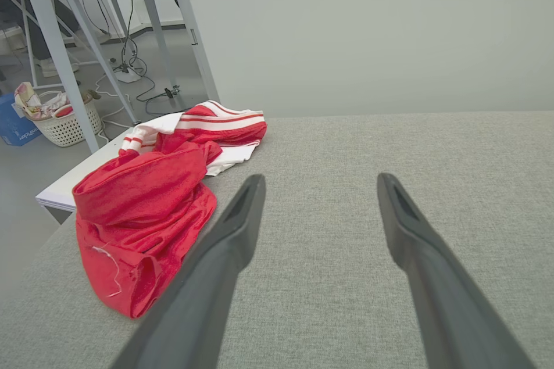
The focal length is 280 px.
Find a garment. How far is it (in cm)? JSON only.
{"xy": [140, 208], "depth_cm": 26.0}
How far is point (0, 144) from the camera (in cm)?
124.0
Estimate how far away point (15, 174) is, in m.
1.035
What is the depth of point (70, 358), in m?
0.203
